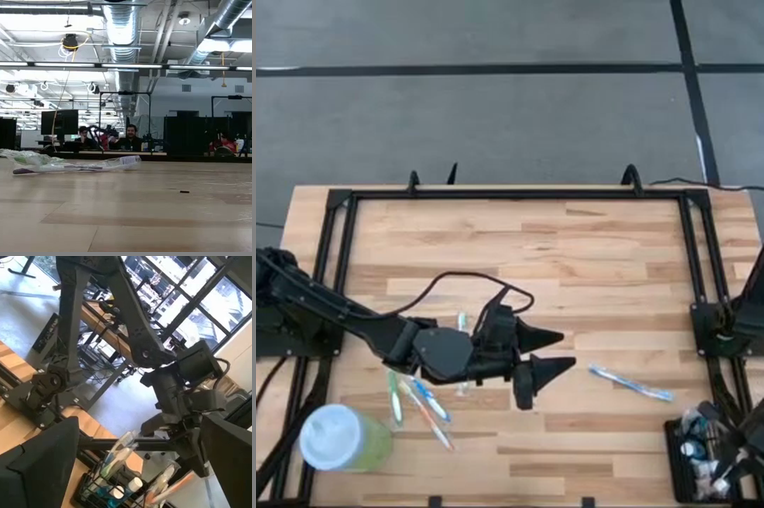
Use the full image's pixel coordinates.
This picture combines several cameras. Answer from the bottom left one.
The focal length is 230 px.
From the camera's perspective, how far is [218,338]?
3875 millimetres

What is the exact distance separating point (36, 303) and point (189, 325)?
2.511m

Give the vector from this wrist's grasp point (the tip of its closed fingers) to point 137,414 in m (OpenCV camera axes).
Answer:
(0.141, 0.404, 2.845)

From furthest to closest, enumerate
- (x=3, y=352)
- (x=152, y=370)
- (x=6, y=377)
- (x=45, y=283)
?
(x=45, y=283) > (x=3, y=352) > (x=6, y=377) > (x=152, y=370)

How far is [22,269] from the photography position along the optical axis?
386.0 centimetres

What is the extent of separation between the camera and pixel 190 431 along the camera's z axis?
37.3cm

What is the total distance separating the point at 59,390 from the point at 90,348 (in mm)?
2442

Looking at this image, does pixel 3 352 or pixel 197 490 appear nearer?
pixel 3 352

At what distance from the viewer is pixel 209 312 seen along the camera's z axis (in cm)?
379.1

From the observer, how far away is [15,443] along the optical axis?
0.470 meters

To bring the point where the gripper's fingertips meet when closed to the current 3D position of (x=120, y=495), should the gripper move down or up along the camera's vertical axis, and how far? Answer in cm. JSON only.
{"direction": "down", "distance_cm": 19.9}

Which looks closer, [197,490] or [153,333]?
[153,333]

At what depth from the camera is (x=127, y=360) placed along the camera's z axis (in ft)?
5.744

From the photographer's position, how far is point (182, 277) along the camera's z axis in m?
3.382

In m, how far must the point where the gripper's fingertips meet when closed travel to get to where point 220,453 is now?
0.036

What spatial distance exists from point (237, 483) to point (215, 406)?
12.25 inches

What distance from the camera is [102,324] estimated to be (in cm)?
169.1

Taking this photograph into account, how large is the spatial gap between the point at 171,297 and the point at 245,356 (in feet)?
5.419

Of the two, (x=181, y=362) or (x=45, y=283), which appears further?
(x=45, y=283)

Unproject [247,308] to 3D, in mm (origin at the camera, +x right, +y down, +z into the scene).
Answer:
(2002, -1199, 3728)

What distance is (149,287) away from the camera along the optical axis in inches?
136.19

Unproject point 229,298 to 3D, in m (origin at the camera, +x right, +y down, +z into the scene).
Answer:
(1.698, -1.376, 3.742)

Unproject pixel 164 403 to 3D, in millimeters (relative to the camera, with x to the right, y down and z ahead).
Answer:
(72, 40, 423)

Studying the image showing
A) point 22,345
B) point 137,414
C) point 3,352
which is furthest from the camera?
point 137,414

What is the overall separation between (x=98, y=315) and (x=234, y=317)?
2.918 metres

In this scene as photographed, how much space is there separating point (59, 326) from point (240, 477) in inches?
18.57

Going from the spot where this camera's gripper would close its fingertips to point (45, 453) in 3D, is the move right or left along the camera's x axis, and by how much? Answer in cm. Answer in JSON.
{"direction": "left", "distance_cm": 3.3}
